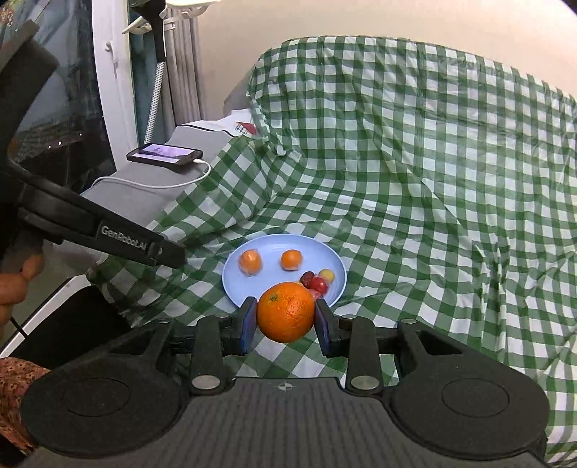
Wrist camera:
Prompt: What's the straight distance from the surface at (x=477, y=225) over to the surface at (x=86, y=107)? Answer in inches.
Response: Between the surface at (x=477, y=225) and the surface at (x=86, y=107), the distance is 84.1 in.

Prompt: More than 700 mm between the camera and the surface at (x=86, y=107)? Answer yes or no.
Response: yes

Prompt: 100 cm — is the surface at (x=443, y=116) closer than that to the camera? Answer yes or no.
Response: yes

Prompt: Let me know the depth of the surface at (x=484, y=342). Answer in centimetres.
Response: The surface at (x=484, y=342) sits 30.9 cm from the camera.

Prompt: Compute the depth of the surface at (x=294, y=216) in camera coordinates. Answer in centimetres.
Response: The distance between the lens and the surface at (x=294, y=216) is 59.3 cm.

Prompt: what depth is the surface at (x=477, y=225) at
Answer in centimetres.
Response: In camera coordinates, the surface at (x=477, y=225) has a depth of 51.9 cm.

